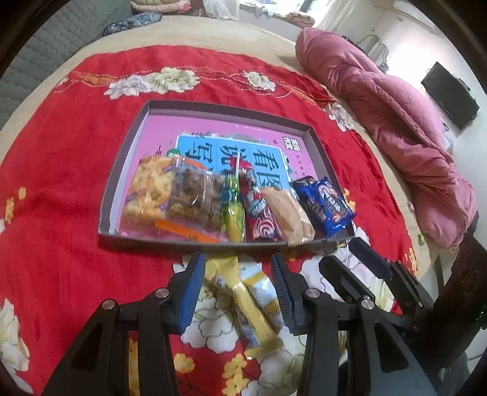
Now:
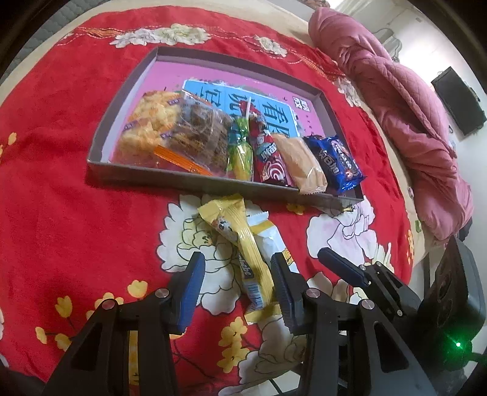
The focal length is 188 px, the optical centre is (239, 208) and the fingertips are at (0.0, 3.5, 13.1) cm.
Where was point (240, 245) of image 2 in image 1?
[235, 298]
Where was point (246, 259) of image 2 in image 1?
[240, 310]
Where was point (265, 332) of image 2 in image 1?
[263, 365]
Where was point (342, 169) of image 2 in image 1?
[329, 214]
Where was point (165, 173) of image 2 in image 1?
[166, 243]
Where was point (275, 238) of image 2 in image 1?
[267, 288]
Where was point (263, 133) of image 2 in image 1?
[252, 191]
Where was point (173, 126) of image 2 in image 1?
[169, 198]
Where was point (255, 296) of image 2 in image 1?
[251, 338]
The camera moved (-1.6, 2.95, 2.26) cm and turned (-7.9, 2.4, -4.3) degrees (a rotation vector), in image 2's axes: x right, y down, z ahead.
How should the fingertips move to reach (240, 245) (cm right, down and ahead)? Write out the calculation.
Match in image 1: (235, 298)
Lens distortion: too large to triangulate
Estimated depth: about 13.9 cm
Right of the camera = (x - centre x) * depth / focal length = (240 - 239) * 13.9 / 188 = 0.1 cm
Down from the camera = (y - centre y) * depth / focal length = (245 - 208) * 13.9 / 188 = 2.7 cm
Offset = (right, down, depth) - fingertips = (0.1, 2.7, 13.9) - (0.0, 3.5, 13.1) = (0.1, -0.8, 0.8) cm
Between the fingers? maybe
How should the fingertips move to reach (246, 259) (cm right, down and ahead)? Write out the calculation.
Match in image 1: (240, 310)
Lens distortion: large, but it has little effect on this depth
With the camera's turn undone = (240, 310) rotated by (7.9, -2.4, 4.3) degrees = (226, 278)
Shift in x = 226 - 246 = -20 px
Pixels from centre = 226 - 239 = -13 px
Depth = (focal length * move right - pixels from centre * move ahead) / shift = (188 * (-1.6) - (-13) * 2.26) / (-20) = (-300.8 - (-29.38)) / (-20) = -271.42 / (-20) = 13.6 cm
Right of the camera = (x - centre x) * depth / focal length = (246 - 239) * 13.6 / 188 = 0.5 cm
Down from the camera = (y - centre y) * depth / focal length = (259 - 208) * 13.6 / 188 = 3.7 cm
Offset = (right, down, depth) - fingertips = (0.5, 3.7, 13.6) - (0.0, 3.5, 13.1) = (0.5, 0.2, 0.5) cm
Between the fingers? yes
